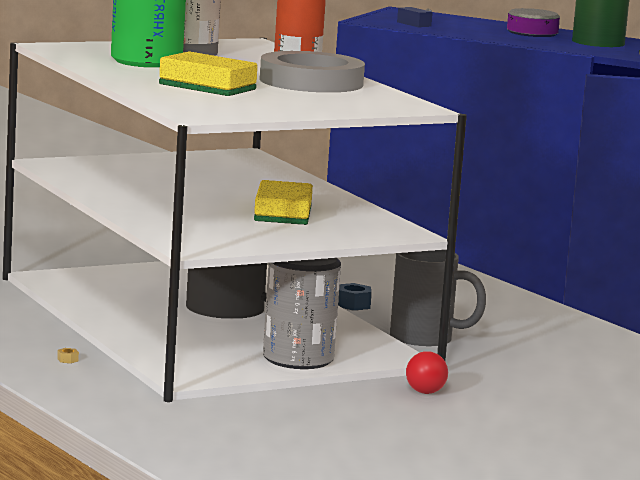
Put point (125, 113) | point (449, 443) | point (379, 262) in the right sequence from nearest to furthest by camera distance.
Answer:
point (449, 443) < point (379, 262) < point (125, 113)

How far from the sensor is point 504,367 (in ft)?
7.60

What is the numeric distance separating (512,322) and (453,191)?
298 mm

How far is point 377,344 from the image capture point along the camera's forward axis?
2.34m

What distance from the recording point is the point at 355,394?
86.47 inches

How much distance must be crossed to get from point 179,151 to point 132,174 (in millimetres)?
383

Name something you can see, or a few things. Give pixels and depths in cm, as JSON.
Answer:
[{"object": "can", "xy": [301, 313], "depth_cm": 221.8}, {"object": "nut", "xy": [354, 296], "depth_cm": 248.1}]

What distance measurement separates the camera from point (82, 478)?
13.371 ft

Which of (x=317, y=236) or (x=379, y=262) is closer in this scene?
(x=317, y=236)

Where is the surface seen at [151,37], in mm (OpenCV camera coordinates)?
(-180, -216, 2341)

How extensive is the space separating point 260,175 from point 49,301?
28.0cm

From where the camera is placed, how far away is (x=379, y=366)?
7.428 feet

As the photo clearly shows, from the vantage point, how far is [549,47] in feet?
11.41

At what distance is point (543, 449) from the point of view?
207.6 cm

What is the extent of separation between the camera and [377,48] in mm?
3553

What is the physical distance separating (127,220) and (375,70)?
54.06 inches

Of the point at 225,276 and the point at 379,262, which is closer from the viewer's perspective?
the point at 225,276

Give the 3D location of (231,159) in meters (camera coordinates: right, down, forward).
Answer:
(-0.103, -0.094, 2.555)
